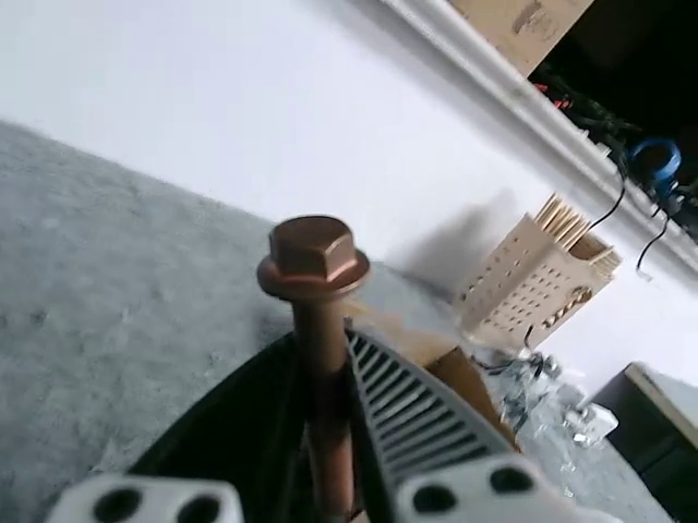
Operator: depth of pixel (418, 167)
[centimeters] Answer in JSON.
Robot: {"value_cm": 54.9}
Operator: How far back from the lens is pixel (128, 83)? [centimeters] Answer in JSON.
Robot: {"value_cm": 38.9}
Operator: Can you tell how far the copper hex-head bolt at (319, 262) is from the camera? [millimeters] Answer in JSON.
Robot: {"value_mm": 92}
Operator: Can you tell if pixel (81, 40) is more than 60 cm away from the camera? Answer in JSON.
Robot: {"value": false}
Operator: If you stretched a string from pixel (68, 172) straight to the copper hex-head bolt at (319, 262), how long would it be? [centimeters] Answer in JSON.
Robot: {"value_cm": 34.8}
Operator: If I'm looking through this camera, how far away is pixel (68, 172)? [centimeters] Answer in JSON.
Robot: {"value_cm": 36.7}
